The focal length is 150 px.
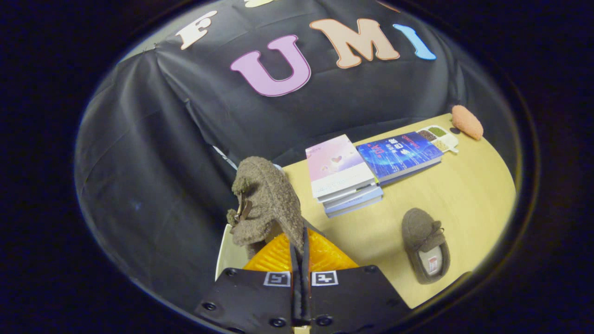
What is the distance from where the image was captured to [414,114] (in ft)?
1.981

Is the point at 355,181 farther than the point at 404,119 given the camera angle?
No

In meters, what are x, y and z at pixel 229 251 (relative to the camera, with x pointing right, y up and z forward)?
(-0.156, -0.194, 0.260)

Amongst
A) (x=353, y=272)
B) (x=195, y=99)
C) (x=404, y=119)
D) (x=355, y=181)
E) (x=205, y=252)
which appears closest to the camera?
(x=353, y=272)

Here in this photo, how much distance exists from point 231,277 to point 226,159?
2.850ft

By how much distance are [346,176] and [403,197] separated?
184 mm

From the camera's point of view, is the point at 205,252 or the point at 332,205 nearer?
the point at 332,205

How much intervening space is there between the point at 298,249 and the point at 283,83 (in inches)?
27.40

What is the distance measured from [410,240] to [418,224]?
0.041 meters

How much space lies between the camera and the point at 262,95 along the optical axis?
60.3cm

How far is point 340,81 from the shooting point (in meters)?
0.539

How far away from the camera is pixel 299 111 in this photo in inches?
26.27

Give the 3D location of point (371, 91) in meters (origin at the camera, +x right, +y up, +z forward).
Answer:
(0.323, 0.437, 0.555)

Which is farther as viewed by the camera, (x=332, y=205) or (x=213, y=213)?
(x=213, y=213)

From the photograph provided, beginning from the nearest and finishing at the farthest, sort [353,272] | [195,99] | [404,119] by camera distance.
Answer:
1. [353,272]
2. [195,99]
3. [404,119]

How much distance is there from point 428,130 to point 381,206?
45.6 centimetres

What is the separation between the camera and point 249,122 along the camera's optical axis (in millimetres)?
692

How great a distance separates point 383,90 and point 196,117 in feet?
3.130

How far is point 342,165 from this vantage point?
1.339 ft

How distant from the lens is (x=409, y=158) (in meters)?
0.368

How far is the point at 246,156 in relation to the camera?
2.696 ft

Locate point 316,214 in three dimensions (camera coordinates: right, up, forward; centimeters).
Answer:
(4.6, -14.3, 44.1)

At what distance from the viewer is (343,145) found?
18.78 inches
